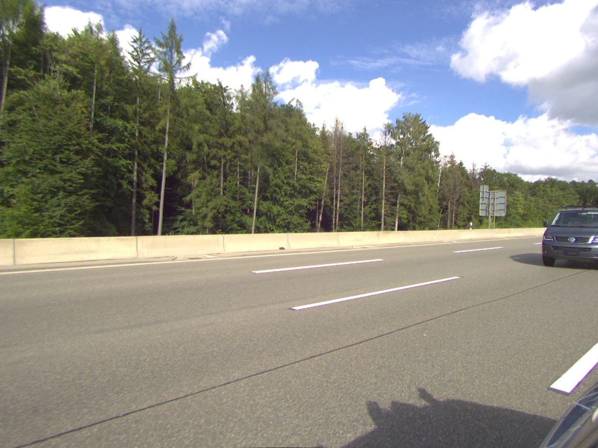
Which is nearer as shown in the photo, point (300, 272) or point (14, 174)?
point (300, 272)

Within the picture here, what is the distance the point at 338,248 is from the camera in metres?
18.8

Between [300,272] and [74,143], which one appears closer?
[300,272]

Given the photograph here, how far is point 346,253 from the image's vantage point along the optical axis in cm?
1625

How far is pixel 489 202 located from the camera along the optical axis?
39591 mm

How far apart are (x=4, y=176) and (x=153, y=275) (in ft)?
100

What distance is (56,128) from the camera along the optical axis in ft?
100

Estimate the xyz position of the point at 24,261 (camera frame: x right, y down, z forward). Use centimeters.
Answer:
(-811, 107, 1074)

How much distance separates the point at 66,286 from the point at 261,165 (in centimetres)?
3840

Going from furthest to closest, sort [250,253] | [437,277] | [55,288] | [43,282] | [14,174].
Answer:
[14,174], [250,253], [437,277], [43,282], [55,288]

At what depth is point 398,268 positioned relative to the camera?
11369 mm

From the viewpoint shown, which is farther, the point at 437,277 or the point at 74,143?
the point at 74,143

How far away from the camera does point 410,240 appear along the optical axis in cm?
2432

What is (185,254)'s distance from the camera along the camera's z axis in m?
14.0

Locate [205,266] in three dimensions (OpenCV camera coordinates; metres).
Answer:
(-2.88, 1.25, 11.38)

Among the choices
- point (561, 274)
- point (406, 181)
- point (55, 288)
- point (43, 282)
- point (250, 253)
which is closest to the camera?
point (55, 288)

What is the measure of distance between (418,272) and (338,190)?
1921 inches

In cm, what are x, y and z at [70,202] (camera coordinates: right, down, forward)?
(-1941, -177, 3099)

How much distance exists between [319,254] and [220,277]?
695cm

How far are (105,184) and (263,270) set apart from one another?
34.1 metres

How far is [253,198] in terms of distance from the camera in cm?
5068

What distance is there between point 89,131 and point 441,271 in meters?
32.0

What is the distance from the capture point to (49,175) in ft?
101
